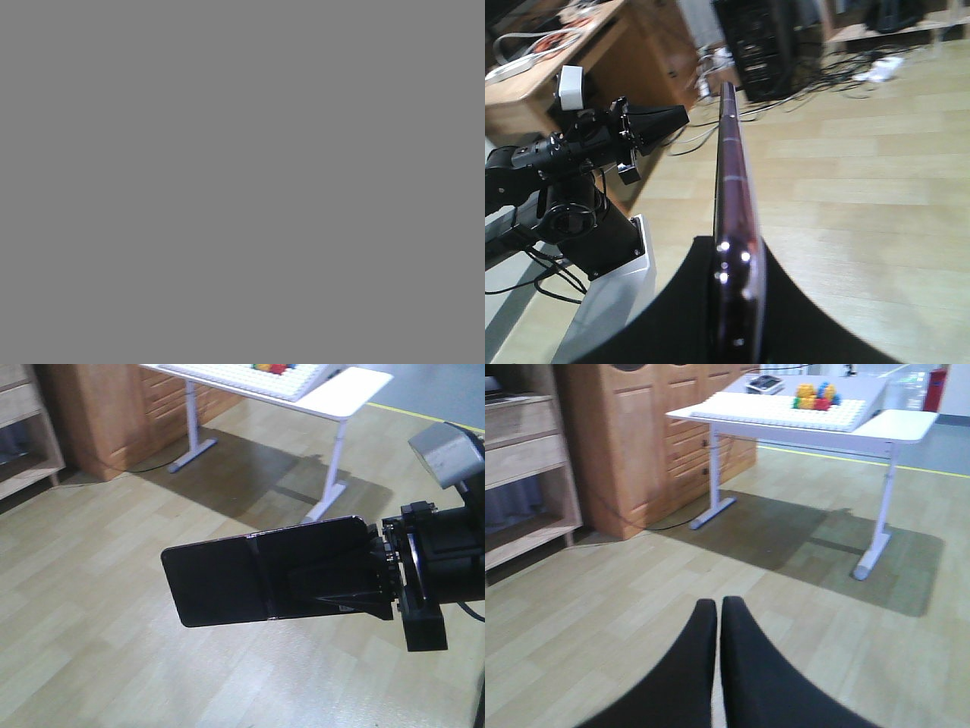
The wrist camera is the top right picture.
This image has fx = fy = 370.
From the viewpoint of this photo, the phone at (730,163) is 11 centimetres away.
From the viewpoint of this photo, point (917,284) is 116 centimetres away.
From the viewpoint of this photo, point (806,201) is 152 centimetres away.
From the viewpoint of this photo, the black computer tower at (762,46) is 183 centimetres away.
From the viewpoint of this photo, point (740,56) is 190 centimetres away.
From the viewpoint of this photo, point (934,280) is 115 centimetres away.
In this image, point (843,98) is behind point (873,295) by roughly 70 centimetres.
